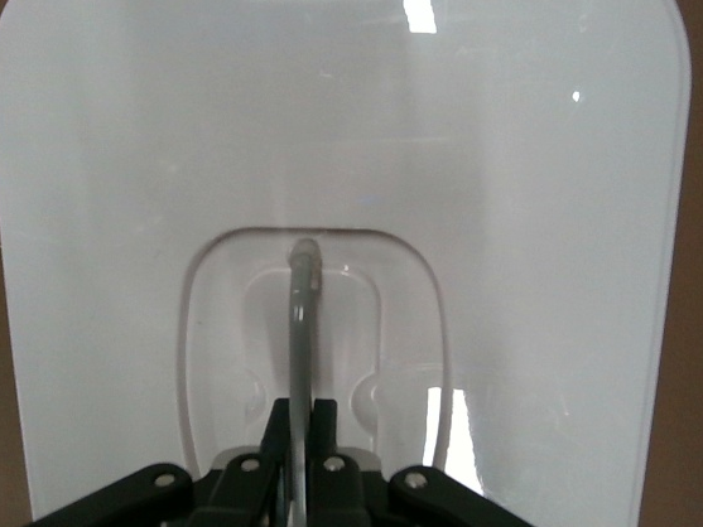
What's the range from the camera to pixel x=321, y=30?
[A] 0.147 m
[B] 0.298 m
A
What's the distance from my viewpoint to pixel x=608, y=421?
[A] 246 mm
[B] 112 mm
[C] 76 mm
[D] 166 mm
D
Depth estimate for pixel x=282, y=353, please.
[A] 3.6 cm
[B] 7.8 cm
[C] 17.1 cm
C
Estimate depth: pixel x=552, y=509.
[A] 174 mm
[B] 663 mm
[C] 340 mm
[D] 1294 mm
A
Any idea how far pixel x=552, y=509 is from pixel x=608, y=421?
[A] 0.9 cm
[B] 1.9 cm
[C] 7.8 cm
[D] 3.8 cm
D
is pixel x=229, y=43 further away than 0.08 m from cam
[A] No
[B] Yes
B
